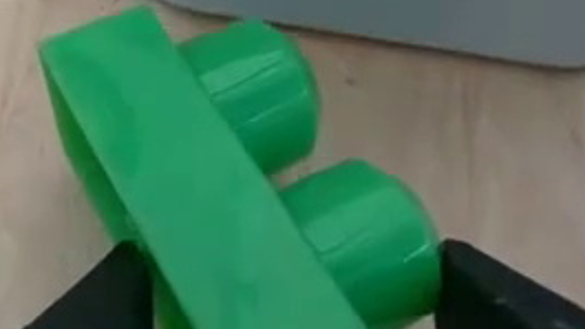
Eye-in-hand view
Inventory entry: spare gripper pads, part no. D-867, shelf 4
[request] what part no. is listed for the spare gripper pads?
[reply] D-867
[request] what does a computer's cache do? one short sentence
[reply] It keeps frequently used data close by so it can be accessed faster.
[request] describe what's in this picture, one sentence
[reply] A green toy block with two round studs sits between black gripper fingers over a pale wooden surface, with part of a grey object at the top.
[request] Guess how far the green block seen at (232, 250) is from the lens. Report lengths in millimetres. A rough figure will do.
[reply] roughly 84 mm
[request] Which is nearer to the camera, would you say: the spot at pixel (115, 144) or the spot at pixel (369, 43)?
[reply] the spot at pixel (115, 144)
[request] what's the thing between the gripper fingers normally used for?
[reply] It's a toy building block, used for snapping together with others to build things.
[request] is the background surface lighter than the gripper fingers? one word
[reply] Yes
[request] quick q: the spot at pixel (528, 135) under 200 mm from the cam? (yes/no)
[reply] yes
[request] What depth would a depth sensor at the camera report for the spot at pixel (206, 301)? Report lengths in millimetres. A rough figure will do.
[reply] roughly 82 mm
